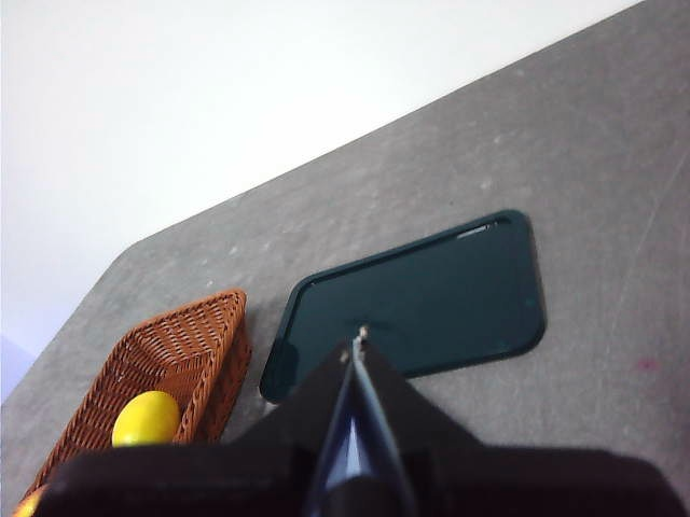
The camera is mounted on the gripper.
how far left right up down to get on the lemon at [147, 418]
Report lengths in cm. Answer in JSON. Count right and down as positive.
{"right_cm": -18.7, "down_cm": 22.4}
Would the hand remain short of the lemon at [147, 418] following a 12 centimetres forward move along its axis? Answer in JSON.
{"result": true}
